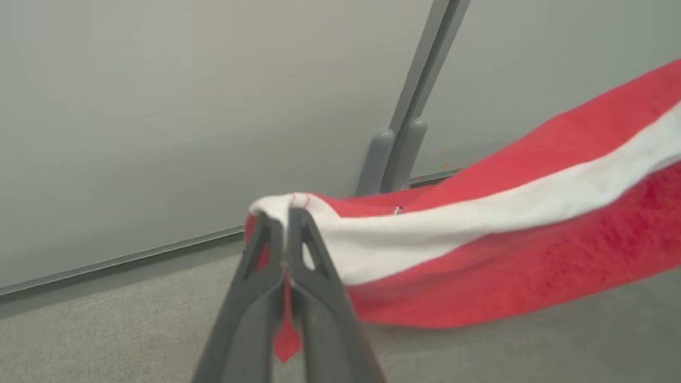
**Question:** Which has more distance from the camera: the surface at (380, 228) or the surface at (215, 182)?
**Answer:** surface at (215, 182)

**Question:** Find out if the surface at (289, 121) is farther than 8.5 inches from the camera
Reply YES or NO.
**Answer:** YES.

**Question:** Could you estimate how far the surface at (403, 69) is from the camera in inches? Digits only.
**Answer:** 21.3

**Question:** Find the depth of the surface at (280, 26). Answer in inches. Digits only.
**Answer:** 15.7

